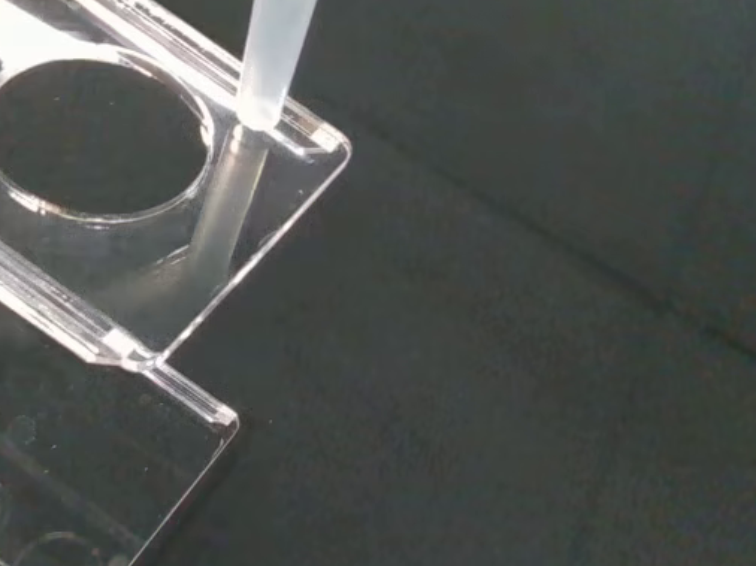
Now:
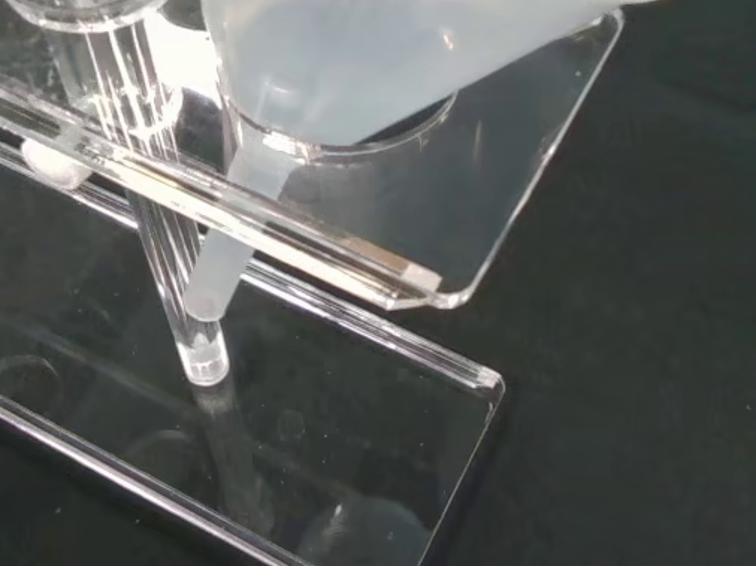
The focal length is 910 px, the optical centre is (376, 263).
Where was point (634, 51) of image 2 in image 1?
[425, 141]
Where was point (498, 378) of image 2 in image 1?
[234, 417]
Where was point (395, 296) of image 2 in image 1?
[96, 352]
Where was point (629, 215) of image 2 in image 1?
[387, 288]
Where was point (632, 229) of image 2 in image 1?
[387, 301]
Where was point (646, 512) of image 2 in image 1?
[337, 558]
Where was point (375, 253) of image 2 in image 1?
[86, 312]
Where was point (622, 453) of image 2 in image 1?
[329, 501]
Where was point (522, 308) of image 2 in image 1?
[272, 355]
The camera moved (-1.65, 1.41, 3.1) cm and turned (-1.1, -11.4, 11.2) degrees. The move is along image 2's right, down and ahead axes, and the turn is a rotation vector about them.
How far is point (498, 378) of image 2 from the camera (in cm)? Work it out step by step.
Same point in image 1: (234, 417)
Lens distortion: small
With the camera's turn undone = (234, 417) rotated by (1.1, 11.4, -11.2) degrees = (446, 405)
Parallax in x = 446 - 498 = -52 px
Pixels from centre = 446 - 376 = 70 px
Depth = (focal length · move right - pixels from centre · move ahead) / parallax = (910 · (-1.65) - 70 · 3.1) / (-52) = (-1501.5 - 217) / (-52) = -1718.5 / (-52) = 33.0 cm
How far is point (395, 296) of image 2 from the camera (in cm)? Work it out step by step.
Same point in image 1: (96, 352)
Lens distortion: small
With the camera's turn undone = (96, 352) rotated by (1.1, 11.4, -11.2) degrees = (304, 365)
Parallax in x = 304 - 395 = -91 px
Pixels from centre = 304 - 376 = -72 px
Depth = (focal length · move right - pixels from centre · move ahead) / parallax = (910 · (-1.65) - (-72) · 3.1) / (-91) = (-1501.5 - (-223.2)) / (-91) = -1278.3 / (-91) = 14.0 cm
